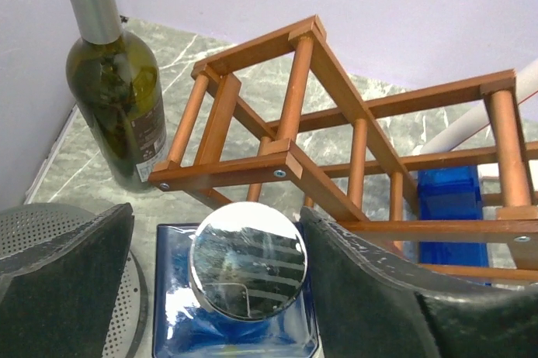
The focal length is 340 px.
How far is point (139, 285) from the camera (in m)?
0.32
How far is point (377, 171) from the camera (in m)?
0.40
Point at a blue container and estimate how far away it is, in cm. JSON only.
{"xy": [449, 185], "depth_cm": 38.8}
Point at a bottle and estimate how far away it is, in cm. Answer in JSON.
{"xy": [112, 75], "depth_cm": 25.3}
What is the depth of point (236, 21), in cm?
52.2
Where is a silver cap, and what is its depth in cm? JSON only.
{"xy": [87, 1], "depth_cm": 20.2}
